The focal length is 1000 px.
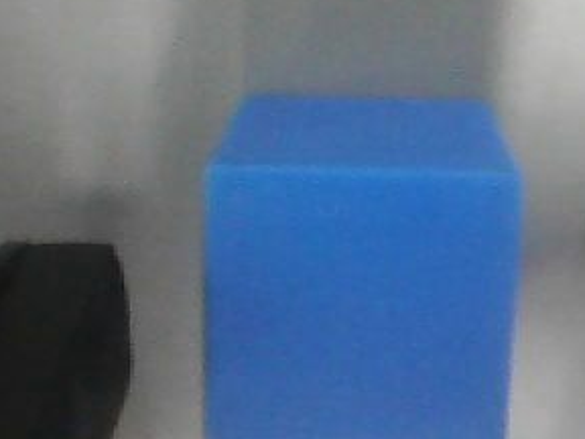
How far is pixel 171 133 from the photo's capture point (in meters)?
0.139

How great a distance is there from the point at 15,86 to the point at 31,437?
63mm

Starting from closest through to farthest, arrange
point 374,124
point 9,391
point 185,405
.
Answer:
point 9,391 < point 374,124 < point 185,405

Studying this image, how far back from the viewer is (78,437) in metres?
0.106

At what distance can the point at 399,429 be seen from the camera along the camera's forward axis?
0.111 metres

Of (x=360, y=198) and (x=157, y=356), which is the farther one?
(x=157, y=356)

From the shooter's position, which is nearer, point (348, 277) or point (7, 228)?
point (348, 277)

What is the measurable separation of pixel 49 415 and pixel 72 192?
0.174 feet

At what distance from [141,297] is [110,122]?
0.084 ft

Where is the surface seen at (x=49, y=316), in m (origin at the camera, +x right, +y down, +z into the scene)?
(-0.025, 0.010, 0.108)

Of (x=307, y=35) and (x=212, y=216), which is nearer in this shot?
(x=212, y=216)

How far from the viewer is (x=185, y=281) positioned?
0.480 feet

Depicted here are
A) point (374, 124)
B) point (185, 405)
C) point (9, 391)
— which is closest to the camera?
point (9, 391)

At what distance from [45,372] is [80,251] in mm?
22

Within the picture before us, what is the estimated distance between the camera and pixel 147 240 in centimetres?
14.4

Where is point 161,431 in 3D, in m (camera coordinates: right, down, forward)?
(-0.019, 0.031, 0.154)

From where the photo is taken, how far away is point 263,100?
135 mm

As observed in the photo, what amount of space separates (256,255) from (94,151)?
1.71 inches

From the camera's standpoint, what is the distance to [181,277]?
14.6cm

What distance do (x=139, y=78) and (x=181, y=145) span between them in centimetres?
1.1

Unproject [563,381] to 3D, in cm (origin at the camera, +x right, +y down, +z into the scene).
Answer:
(4.1, 2.4, 15.4)

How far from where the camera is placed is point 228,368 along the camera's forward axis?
4.35 inches

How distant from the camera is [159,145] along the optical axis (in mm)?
140
